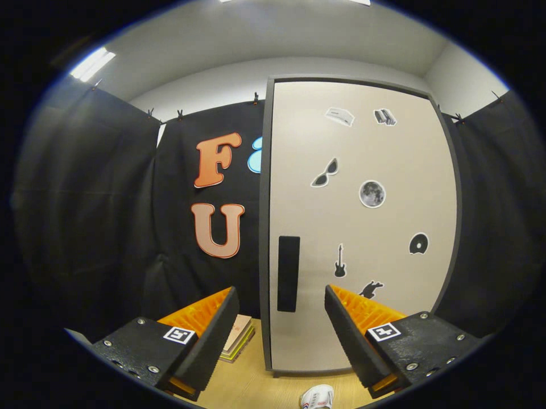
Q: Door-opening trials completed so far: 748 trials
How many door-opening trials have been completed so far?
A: So far, 748 door-opening trials have been completed.
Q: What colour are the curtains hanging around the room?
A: Black
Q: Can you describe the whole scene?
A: A large pale door or panel with a dark frame and handle stands in a room hung with black curtains, and it is decorated with stickers such as sunglasses, a moon and a guitar. Large letters hang on the curtain to its left, and a stack of books or similar flat items sits on the wooden-looking floor. Two gripper fingers with orange parts reach in from the bottom, and the tip of a shoe shows at the lower edge.
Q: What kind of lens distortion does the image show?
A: Fisheye, with dark rounded edges
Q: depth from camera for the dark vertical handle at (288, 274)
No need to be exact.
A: Roughly 26 cm.
